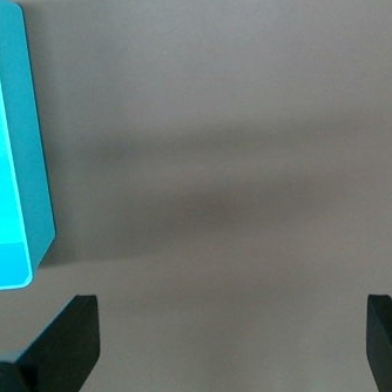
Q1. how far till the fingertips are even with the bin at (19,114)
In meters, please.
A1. The bin at (19,114) is 0.344 meters ahead.

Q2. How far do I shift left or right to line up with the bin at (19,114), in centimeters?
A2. Best guess: 26.1 centimeters to the left.

